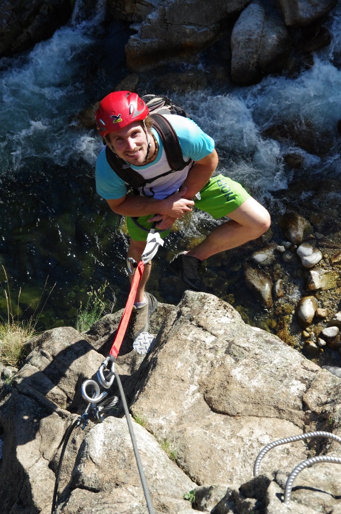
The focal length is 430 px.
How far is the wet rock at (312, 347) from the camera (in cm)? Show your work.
Edge pixels: (306, 340), (316, 352)
True span ~ 19.9 cm
Span in the image = sqrt((316 - 306)**2 + (352 - 340)**2) = 16 px
Distance from the camera = focal length * true span / span in the image = 430 * 19.9 / 16 = 534.8 cm
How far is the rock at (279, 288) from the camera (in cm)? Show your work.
Edge pixels: (277, 279), (279, 298)
True span ~ 25.1 cm
Span in the image = sqrt((279 - 277)**2 + (298 - 279)**2) = 19 px
Distance from the camera = focal length * true span / span in the image = 430 * 25.1 / 19 = 568.1 cm
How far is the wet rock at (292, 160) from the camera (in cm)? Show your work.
Edge pixels: (284, 159), (303, 159)
True span ~ 31.3 cm
Span in the image = 303 - 284 = 19 px
Distance from the camera = focal length * true span / span in the image = 430 * 31.3 / 19 = 708.4 cm
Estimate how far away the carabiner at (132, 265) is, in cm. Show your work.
Edge pixels: (131, 257), (132, 275)
True span ~ 12.4 cm
Span in the image = sqrt((132 - 131)**2 + (275 - 257)**2) = 18 px
Distance from the camera = focal length * true span / span in the image = 430 * 12.4 / 18 = 296.2 cm
